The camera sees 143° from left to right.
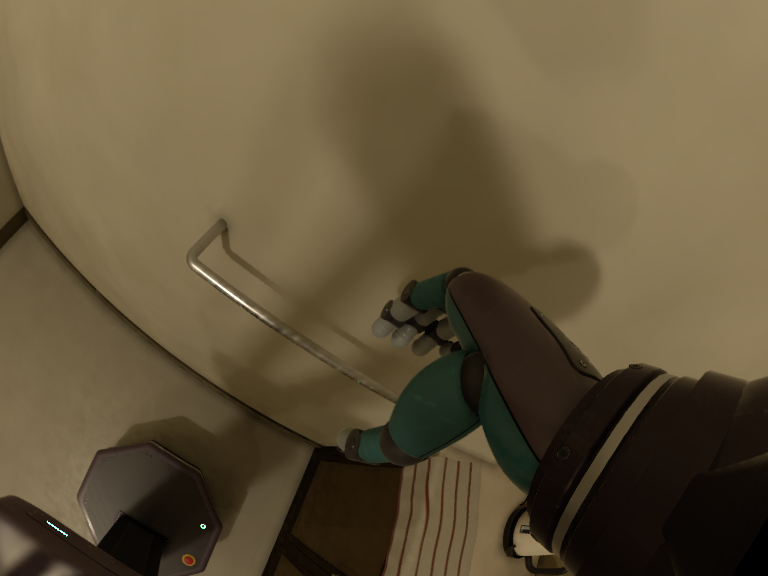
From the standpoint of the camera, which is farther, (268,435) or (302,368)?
(268,435)

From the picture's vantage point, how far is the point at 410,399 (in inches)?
4.04

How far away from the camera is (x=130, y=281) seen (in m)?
0.632

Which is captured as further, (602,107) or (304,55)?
(304,55)

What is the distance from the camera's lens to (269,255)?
1.187ft

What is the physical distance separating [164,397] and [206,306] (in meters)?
0.843

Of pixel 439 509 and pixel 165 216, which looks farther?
pixel 439 509

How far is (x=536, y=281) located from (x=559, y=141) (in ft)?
0.450

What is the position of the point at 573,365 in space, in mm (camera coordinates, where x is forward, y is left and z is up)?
(75, -55, -22)

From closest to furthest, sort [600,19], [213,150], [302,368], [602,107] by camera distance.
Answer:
[600,19] → [602,107] → [213,150] → [302,368]

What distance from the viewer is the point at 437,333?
0.208 meters

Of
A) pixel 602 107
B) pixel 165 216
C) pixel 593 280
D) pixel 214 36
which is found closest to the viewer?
pixel 602 107

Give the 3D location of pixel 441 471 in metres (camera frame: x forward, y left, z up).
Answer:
(0.647, -0.140, -0.447)

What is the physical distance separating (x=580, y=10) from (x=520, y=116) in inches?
3.57

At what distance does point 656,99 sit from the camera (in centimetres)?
12.0

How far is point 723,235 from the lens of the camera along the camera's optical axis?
151 millimetres

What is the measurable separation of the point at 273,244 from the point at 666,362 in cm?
53.6

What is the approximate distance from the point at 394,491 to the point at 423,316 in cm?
74.8

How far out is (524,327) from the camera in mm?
91

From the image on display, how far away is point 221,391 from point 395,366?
0.970 m

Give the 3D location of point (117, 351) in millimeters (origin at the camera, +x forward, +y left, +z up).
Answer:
(941, 1137, -271)

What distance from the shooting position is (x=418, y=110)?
7.59 inches

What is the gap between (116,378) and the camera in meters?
0.895
